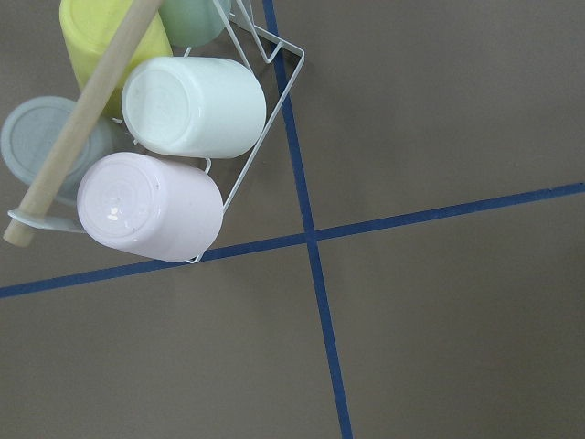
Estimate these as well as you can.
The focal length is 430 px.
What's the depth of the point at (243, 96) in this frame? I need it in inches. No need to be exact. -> Approximately 11 inches.
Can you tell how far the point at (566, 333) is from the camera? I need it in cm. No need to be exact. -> Estimated at 40 centimeters.
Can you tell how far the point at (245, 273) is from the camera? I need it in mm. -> It's about 406 millimeters away.
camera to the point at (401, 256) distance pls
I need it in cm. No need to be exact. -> Around 41 centimeters.
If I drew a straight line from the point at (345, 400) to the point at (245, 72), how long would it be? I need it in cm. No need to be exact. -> ~30 centimeters
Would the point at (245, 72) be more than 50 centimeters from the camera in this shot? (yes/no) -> No
